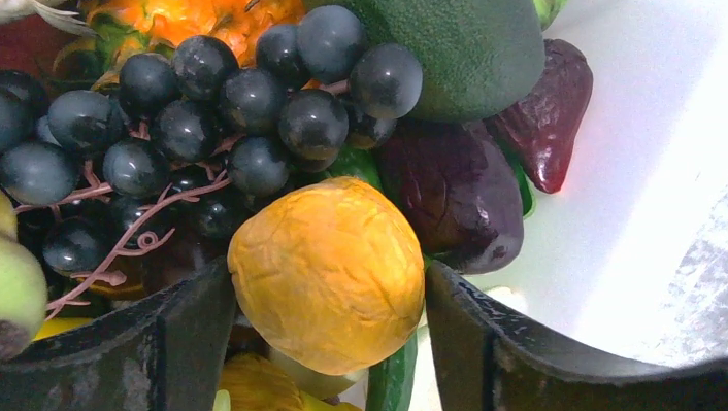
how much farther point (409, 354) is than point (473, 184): 30 mm
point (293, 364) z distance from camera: 199 mm
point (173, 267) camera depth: 149 mm
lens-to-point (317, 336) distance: 116 mm
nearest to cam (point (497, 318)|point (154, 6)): point (497, 318)
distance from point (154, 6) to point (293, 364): 152 mm
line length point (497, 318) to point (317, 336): 47 mm
